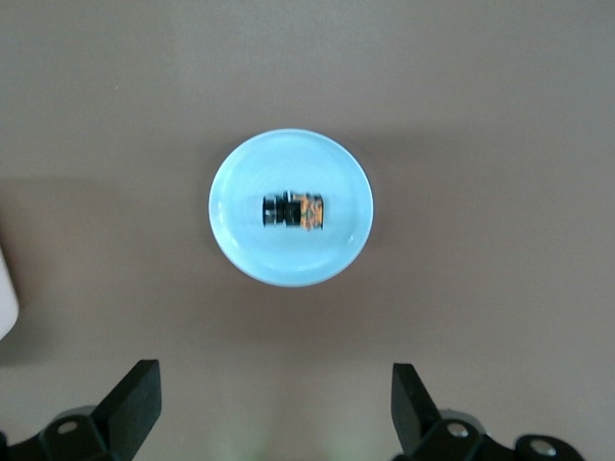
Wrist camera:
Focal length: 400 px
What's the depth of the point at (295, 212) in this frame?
About 434 mm
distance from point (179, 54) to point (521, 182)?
About 404 mm
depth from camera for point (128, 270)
About 490 mm
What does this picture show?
A small black and orange-brown object sits on a round light blue plate on a plain surface, with two black gripper fingers at the bottom and part of a white object at the left edge.
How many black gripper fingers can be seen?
Two fingers
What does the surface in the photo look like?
It is a plain, smooth, greyish-beige surface.
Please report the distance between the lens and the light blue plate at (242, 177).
About 449 mm
